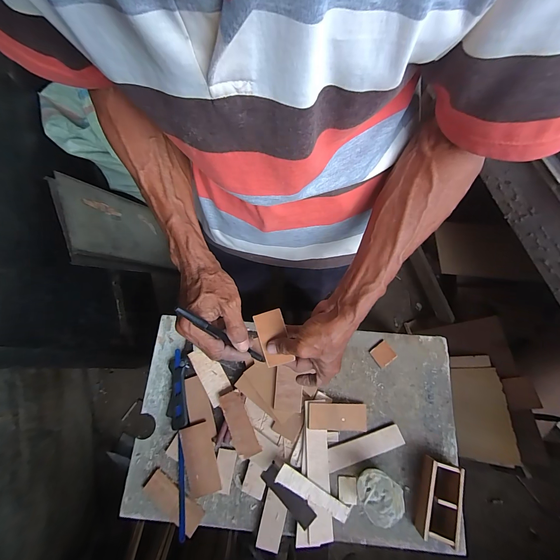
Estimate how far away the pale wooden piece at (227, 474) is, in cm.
50.1
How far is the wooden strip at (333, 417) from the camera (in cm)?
50.9
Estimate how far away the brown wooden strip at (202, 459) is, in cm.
50.1
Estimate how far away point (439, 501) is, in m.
0.447
